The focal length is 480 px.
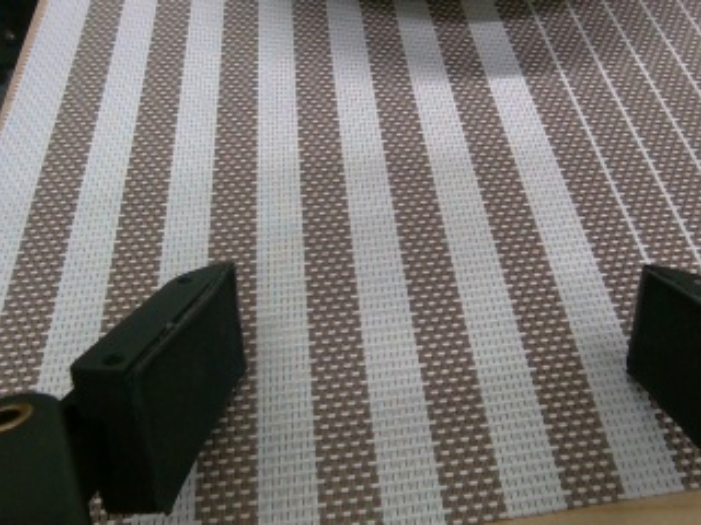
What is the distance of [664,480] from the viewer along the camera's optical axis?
0.084 m

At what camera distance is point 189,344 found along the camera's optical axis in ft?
0.242

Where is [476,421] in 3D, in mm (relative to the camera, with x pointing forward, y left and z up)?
(92, -25, -32)

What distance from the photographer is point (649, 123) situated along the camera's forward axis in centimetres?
12.6

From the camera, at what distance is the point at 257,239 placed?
11.7cm

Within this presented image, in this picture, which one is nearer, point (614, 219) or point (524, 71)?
point (614, 219)

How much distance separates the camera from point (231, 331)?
86 mm

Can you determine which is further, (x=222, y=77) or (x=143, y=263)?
(x=222, y=77)

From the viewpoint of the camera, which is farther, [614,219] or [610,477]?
[614,219]

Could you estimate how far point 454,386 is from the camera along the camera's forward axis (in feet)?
0.315

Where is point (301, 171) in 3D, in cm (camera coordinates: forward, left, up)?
(12.6, 1.3, 2.4)

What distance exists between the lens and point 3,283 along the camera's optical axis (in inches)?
4.60

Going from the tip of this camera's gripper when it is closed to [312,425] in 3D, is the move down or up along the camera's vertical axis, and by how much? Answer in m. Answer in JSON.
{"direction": "down", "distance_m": 0.025}

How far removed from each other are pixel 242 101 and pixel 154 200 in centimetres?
3.9

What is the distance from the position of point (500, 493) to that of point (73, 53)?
0.172m

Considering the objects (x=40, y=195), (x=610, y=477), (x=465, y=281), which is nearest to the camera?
(x=610, y=477)

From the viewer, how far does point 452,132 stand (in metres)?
0.130

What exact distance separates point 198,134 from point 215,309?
0.072 metres

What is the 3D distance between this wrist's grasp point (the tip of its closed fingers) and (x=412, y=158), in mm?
38

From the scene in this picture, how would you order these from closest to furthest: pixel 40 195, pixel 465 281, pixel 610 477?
1. pixel 610 477
2. pixel 465 281
3. pixel 40 195

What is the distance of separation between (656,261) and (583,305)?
0.022 meters

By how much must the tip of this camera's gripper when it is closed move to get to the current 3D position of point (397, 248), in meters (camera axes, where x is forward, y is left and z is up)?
(0.001, 0.009, 0.011)

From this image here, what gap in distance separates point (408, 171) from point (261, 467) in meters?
0.077

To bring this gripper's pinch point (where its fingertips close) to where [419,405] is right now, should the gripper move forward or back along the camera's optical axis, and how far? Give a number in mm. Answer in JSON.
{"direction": "back", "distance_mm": 17}

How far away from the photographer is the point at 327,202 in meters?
0.121

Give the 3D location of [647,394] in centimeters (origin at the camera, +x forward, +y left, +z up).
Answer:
(9.1, -6.0, -2.7)
